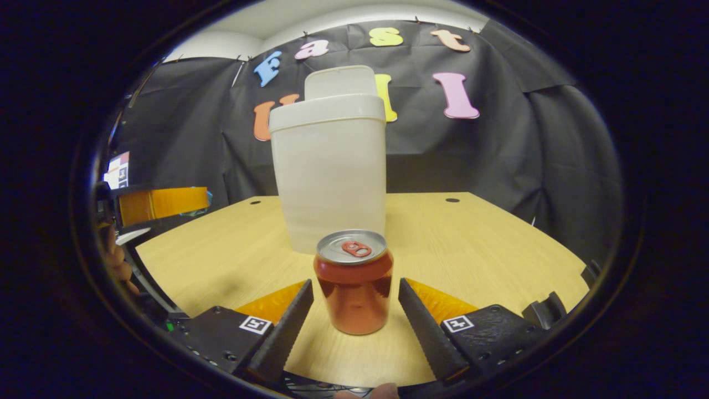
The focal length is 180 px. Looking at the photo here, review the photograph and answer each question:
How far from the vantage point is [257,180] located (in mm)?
909

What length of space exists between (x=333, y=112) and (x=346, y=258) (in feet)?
0.74

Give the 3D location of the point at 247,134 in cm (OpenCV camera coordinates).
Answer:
(-67.4, -49.4, 84.5)

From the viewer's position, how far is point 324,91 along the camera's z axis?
1.223ft

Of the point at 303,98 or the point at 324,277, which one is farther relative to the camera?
the point at 303,98

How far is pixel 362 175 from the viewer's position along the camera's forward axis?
0.26m

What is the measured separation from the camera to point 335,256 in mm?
121

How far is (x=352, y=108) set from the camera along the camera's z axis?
0.22 m

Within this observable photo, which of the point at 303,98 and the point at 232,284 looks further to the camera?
the point at 303,98

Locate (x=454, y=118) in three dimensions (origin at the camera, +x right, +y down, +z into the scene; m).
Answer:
(0.408, -0.417, 0.577)

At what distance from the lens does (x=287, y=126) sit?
237 mm

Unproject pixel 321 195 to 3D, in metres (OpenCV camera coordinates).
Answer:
(-0.057, -0.019, 0.274)

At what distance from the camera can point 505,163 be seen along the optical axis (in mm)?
558

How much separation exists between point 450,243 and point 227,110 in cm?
148.0

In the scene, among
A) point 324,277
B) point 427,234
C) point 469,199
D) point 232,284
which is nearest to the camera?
point 324,277

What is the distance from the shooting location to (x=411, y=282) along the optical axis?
0.428ft

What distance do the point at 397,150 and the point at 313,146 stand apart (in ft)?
1.75

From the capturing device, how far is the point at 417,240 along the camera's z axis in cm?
33.8

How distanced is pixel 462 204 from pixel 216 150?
1.41m

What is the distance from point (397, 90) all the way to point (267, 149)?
74.9 centimetres

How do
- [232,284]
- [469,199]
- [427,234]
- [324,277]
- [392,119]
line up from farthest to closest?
1. [392,119]
2. [469,199]
3. [427,234]
4. [232,284]
5. [324,277]

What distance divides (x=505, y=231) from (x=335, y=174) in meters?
0.40
